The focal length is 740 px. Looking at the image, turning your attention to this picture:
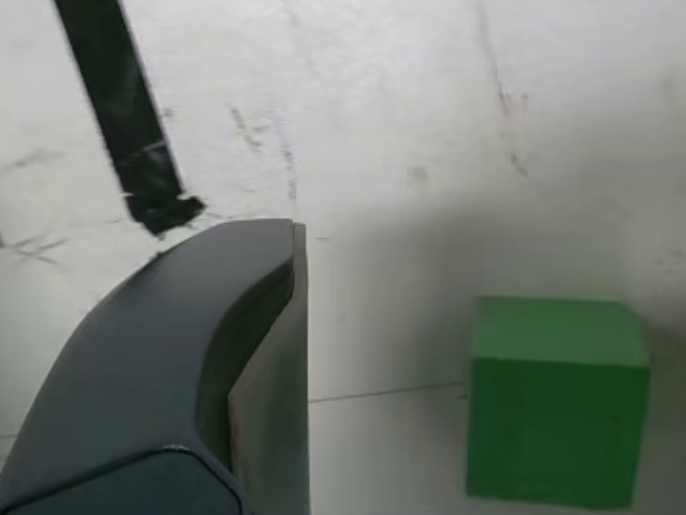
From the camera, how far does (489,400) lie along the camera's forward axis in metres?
0.179

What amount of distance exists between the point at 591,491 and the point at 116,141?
0.163 metres

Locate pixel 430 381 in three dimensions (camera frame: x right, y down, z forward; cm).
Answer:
(2.6, 3.8, 22.6)

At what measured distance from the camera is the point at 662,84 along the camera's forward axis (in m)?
0.190

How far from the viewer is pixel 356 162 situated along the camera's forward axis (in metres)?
0.210

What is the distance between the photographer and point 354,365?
0.753 feet

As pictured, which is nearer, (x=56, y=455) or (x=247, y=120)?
(x=56, y=455)

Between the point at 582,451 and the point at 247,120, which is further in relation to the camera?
the point at 247,120

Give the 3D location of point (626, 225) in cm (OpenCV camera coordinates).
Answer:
(7.4, -0.8, 20.2)

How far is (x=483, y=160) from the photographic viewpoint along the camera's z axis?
20.3 centimetres

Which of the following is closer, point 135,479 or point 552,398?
point 135,479

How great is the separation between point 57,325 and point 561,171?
0.548 feet

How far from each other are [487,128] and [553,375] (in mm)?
67

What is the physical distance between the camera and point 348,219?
0.215m

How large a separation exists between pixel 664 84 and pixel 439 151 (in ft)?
0.182

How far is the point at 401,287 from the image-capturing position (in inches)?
8.61

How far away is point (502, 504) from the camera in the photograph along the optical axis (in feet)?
0.767

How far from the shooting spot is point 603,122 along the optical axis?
7.69 inches

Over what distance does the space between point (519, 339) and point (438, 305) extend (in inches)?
1.44

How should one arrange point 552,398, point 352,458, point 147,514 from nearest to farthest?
point 147,514, point 552,398, point 352,458

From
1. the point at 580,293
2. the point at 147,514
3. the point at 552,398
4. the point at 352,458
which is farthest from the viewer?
the point at 352,458

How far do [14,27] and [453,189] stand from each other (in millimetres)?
136

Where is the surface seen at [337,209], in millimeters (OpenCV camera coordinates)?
(-2, -13, 215)
